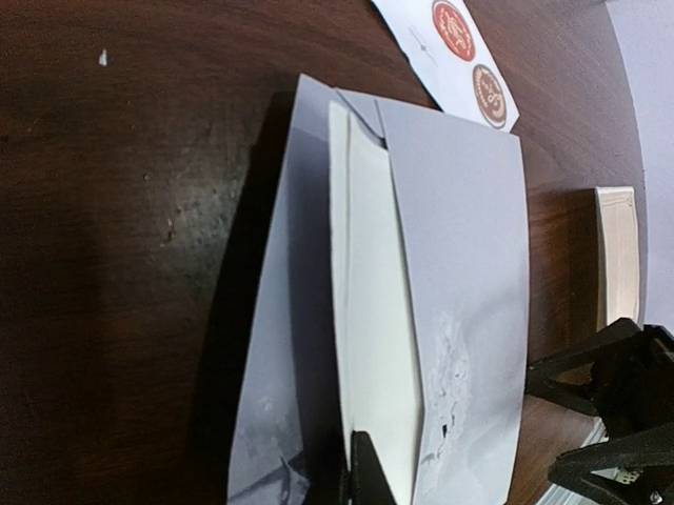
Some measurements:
What's the depth of pixel <275, 250> in this frame in cm?

8.9 centimeters.

Report the point-to-point distance between pixel <322, 345> and pixel <419, 339>. Use cm.

4.0 centimeters.

How far back from pixel <185, 144> is pixel <419, 339> along the optical axis in cm?

4.4 centimeters.

Compare the depth of pixel <322, 345> and pixel <59, 79>. Which is farther?

Pixel <322, 345>.

I'd like the distance from the camera to pixel <218, 310>. Use cm.

8.3 centimeters.

